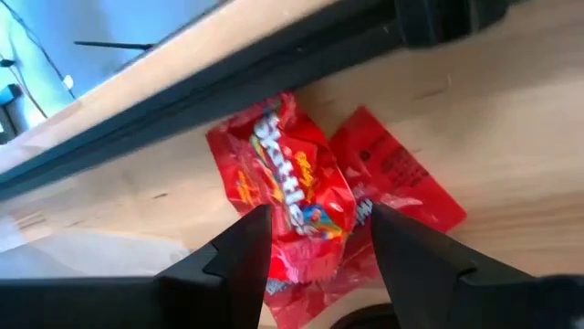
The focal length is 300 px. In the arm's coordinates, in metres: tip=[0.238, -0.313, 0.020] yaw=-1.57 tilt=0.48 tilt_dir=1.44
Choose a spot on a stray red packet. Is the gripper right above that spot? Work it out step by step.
Stray red packet: pixel (275, 159)
Where the gripper would land: (331, 210)
Offset right in the picture ≈ -0.026 m
Offset up in the picture ≈ 0.016 m
Picture right, in the arm's axes = (cos(yaw), sin(yaw)) = (cos(-1.57), sin(-1.57)) = (0.001, -1.000)
Picture up, in the arm's axes = (-sin(yaw), cos(yaw)) = (1.000, 0.001)
Move = offset right × picture right + offset up × picture up = -0.026 × (0.001, -1.000) + 0.016 × (1.000, 0.001) = (0.016, 0.026) m
Goal = tip + move = (0.238, -0.313) + (0.016, 0.026) = (0.254, -0.287) m
Distance to move = √(0.016² + 0.026²) = 0.031 m
Lined up (within 0.02 m)? 0.031 ≥ 0.02, so no
